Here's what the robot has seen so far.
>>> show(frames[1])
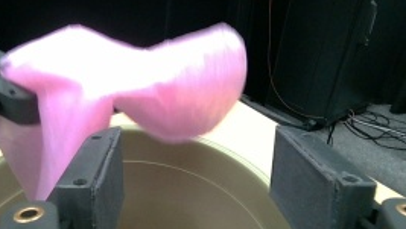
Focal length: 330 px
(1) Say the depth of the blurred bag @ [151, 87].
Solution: 6.2 inches
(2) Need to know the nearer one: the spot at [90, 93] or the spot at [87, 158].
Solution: the spot at [87, 158]
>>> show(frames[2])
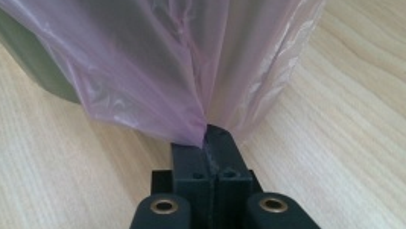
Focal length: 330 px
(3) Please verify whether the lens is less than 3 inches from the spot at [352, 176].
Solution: nope
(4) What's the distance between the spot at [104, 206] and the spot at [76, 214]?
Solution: 0.5 inches
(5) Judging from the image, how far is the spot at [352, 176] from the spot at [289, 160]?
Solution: 1.1 inches
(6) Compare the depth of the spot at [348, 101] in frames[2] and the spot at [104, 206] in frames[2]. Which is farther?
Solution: the spot at [348, 101] in frames[2]
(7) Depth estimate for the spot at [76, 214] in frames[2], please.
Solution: 5.4 inches
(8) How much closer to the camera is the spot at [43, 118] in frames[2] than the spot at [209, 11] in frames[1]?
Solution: 58.7 inches
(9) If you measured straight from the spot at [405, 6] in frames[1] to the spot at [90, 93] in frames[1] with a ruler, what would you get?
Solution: 79.9 inches
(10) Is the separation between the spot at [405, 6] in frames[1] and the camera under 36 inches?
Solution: nope
